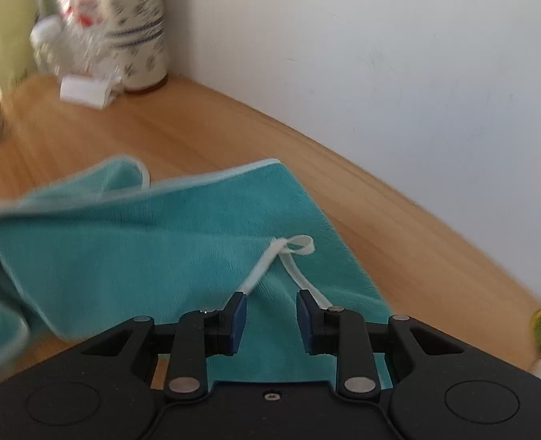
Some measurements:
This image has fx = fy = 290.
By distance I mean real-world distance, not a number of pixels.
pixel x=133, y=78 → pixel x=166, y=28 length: 7.6cm.
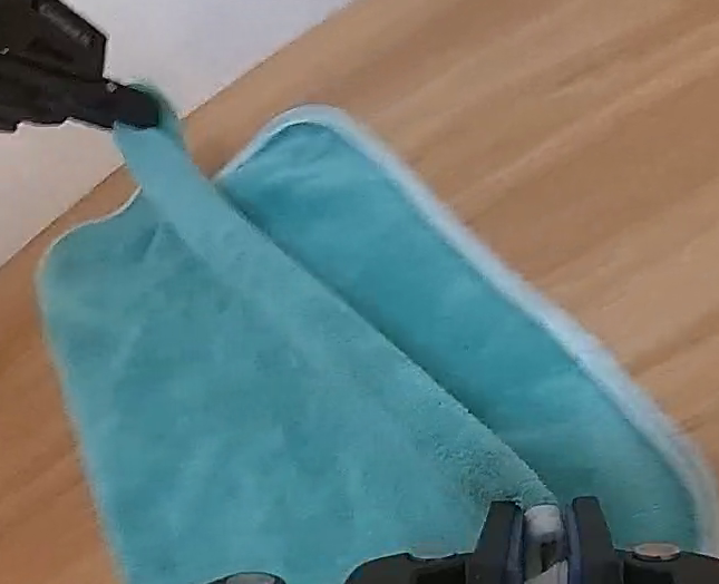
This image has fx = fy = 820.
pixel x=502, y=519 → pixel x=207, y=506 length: 21.1cm.
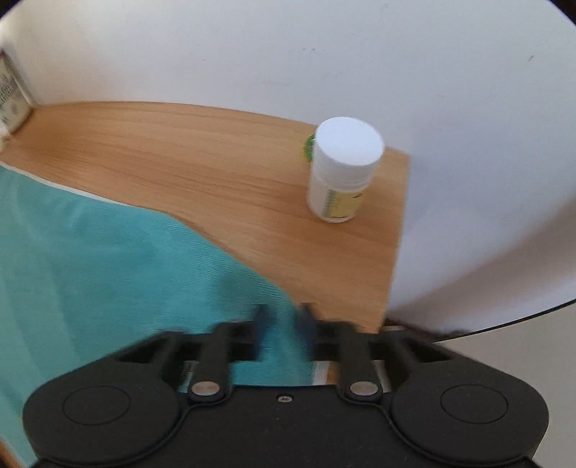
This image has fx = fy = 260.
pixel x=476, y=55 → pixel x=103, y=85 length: 37.5cm.
